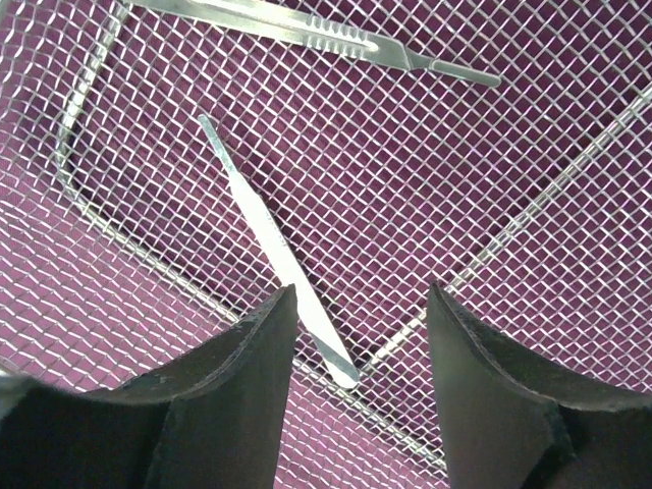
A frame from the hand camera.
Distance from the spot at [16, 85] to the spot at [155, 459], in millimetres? 172 mm
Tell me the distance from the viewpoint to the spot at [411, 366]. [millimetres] 192 mm
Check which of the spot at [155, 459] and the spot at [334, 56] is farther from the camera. The spot at [334, 56]
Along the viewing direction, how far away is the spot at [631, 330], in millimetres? 170 mm
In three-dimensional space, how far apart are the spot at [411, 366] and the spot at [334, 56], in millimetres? 130 mm
